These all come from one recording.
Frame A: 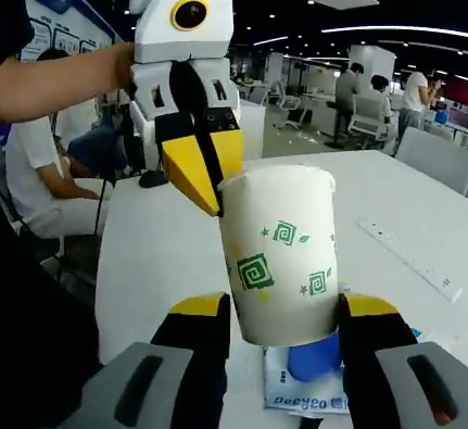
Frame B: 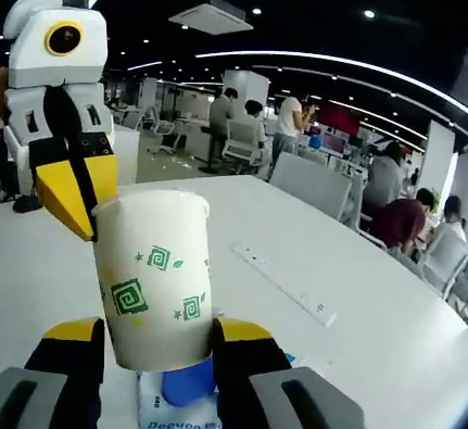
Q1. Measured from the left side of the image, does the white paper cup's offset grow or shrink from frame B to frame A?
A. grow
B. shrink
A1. A. grow

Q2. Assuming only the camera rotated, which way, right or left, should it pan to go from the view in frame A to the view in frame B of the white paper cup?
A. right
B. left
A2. A. right

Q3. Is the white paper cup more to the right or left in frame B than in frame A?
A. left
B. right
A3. A. left

